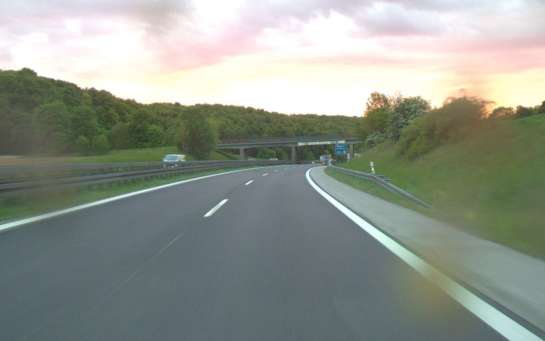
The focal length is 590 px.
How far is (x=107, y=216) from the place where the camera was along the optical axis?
1476 cm

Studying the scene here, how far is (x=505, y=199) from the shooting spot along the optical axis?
1690 cm

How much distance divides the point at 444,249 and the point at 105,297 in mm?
5936

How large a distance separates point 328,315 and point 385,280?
1.93 m

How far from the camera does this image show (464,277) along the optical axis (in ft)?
25.0

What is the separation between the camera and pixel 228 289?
695cm

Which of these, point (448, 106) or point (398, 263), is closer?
point (398, 263)

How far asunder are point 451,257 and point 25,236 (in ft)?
25.0

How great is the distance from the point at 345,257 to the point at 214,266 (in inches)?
84.1

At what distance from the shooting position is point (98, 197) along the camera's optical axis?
798 inches

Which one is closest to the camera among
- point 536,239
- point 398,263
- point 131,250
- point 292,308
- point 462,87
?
point 292,308

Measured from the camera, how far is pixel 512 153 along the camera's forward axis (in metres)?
24.9

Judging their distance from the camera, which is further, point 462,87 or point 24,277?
point 462,87

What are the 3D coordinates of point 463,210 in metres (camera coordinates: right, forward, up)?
(4.84, 14.80, -0.97)

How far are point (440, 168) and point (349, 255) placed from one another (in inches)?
885

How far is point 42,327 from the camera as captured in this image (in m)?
5.41

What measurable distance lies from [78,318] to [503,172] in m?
19.5

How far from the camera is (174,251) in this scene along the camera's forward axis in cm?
964

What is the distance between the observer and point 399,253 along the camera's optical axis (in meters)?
9.60

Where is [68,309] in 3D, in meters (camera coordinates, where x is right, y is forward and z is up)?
(-2.06, 5.98, -1.33)

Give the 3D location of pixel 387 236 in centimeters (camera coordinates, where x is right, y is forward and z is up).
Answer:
(231, 1175, -125)

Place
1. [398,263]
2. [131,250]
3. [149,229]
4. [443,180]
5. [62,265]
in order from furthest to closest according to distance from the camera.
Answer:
1. [443,180]
2. [149,229]
3. [131,250]
4. [398,263]
5. [62,265]

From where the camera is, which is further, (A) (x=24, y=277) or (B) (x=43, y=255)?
(B) (x=43, y=255)
